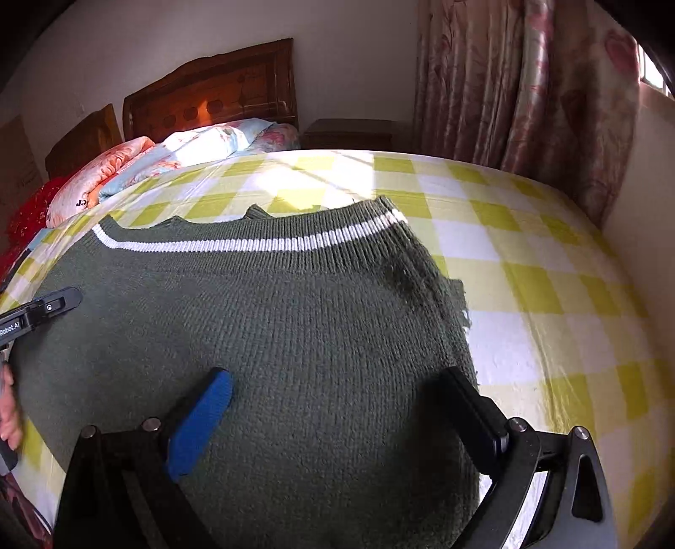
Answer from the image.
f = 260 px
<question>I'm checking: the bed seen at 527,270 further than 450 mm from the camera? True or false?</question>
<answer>False</answer>
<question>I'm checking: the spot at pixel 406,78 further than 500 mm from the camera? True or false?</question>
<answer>True</answer>
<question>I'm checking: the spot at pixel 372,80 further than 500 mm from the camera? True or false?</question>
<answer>True</answer>
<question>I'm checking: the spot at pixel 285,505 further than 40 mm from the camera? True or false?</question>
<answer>True</answer>
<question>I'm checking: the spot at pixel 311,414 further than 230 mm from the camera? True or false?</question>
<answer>False</answer>
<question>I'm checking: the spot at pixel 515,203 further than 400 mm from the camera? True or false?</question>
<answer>False</answer>
